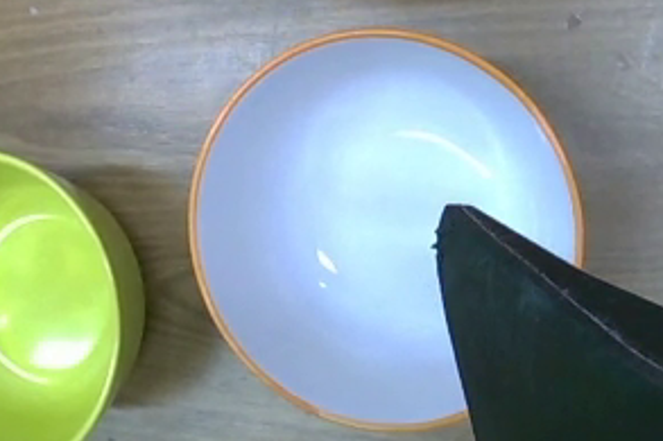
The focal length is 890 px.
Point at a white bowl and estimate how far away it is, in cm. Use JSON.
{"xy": [333, 163], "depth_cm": 29.4}
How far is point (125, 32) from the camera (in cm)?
34.3
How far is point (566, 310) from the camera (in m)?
0.095
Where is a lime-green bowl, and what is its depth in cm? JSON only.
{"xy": [37, 299], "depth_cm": 34.7}
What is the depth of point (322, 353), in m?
0.269
